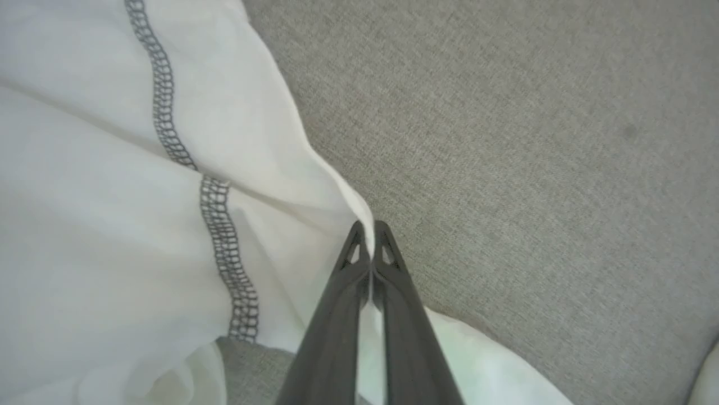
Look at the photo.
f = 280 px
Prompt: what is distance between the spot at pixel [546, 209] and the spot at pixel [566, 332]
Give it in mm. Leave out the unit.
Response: 59

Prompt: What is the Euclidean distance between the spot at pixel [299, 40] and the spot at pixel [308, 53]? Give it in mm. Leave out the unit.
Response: 6

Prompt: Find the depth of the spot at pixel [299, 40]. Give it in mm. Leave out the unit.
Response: 106

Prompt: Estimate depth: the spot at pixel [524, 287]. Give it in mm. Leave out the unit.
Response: 122

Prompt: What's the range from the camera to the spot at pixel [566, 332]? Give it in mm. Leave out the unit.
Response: 126

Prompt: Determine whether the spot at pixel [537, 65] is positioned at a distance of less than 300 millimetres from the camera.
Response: yes

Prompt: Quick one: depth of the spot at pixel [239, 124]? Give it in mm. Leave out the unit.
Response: 113

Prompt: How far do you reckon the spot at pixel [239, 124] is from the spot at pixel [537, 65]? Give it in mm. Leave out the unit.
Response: 134

